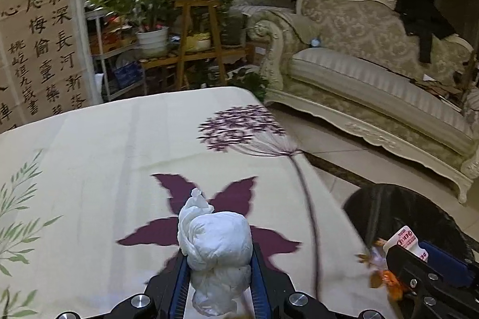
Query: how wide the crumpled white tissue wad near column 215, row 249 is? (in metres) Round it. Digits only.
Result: 0.03
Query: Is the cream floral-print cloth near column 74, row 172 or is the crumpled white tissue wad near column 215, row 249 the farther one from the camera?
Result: cream floral-print cloth
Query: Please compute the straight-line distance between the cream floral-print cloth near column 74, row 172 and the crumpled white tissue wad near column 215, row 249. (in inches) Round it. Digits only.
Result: 9
